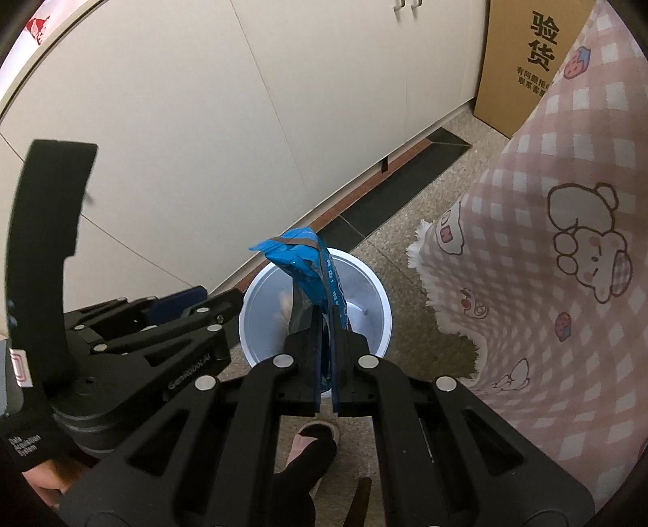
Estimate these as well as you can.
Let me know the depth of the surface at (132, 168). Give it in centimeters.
28.7 centimeters from the camera.

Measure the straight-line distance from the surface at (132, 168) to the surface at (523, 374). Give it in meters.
I'd say 0.557 meters.

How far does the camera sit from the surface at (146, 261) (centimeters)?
Maybe 41.6 centimeters.

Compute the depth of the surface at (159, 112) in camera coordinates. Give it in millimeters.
Looks like 262 millimeters.

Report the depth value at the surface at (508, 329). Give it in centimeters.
The depth is 22.8 centimeters.

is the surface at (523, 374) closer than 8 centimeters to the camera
nope

